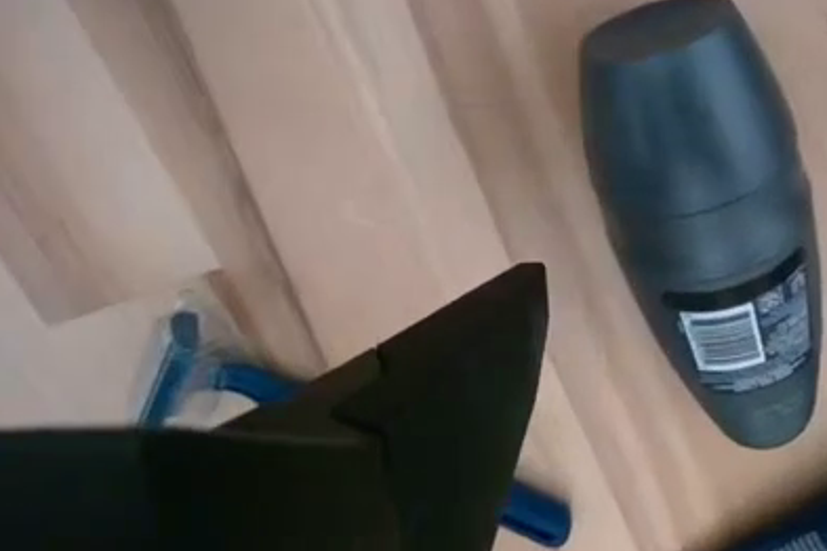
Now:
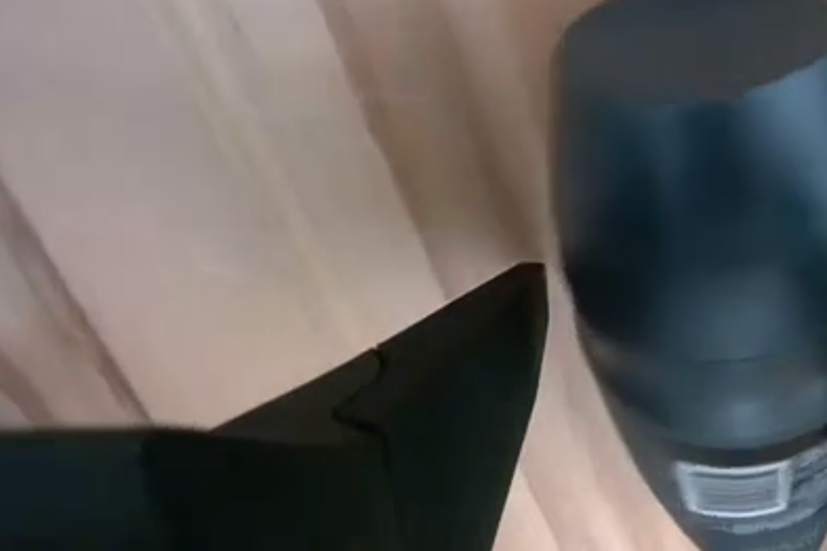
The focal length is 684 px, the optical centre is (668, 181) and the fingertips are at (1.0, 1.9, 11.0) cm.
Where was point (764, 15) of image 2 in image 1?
[687, 14]
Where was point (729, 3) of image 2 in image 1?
[669, 13]
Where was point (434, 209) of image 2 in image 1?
[494, 179]
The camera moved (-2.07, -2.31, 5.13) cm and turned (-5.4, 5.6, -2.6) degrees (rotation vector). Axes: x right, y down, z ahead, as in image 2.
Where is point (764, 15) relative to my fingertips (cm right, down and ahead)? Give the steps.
Same point in image 1: (687, 14)
Lens distortion: small
Corrected for the turn = (687, 14) rotated by (5.4, -5.6, 2.6) degrees = (629, -57)
Shift in x = 629 - 764 = -135 px
Pixels from centre = 629 - 668 = -39 px
Depth = (focal length * move right - pixels from centre * move ahead) / shift = (684 * (-2.07) - (-39) * 5.13) / (-135) = (-1415.88 - (-200.07)) / (-135) = -1215.81 / (-135) = 9.0 cm
Right of the camera = (x - centre x) * depth / focal length = (764 - 668) * 9.0 / 684 = 1.3 cm
Down from the camera = (y - centre y) * depth / focal length = (15 - 181) * 9.0 / 684 = -2.2 cm
Offset = (right, down, depth) - fingertips = (1.3, -2.2, 9.0) - (1.0, 1.9, 11.0) = (0.3, -4.1, -2.0) cm
Is that point where the fingertips would close? no
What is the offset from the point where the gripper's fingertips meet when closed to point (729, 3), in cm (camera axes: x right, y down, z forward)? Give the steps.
Same point in image 1: (669, 13)
Lens distortion: small
Corrected for the turn = (669, 13) rotated by (5.4, -5.6, 2.6) degrees = (610, -59)
Shift in x = 610 - 729 = -119 px
Pixels from centre = 610 - 668 = -58 px
Depth = (focal length * move right - pixels from centre * move ahead) / shift = (684 * (-2.07) - (-58) * 5.13) / (-119) = (-1415.88 - (-297.54)) / (-119) = -1118.34 / (-119) = 9.4 cm
Right of the camera = (x - centre x) * depth / focal length = (729 - 668) * 9.4 / 684 = 0.8 cm
Down from the camera = (y - centre y) * depth / focal length = (3 - 181) * 9.4 / 684 = -2.4 cm
Offset = (right, down, depth) - fingertips = (0.8, -2.4, 9.4) - (1.0, 1.9, 11.0) = (-0.2, -4.3, -1.6) cm
Is that point where the fingertips would close? no
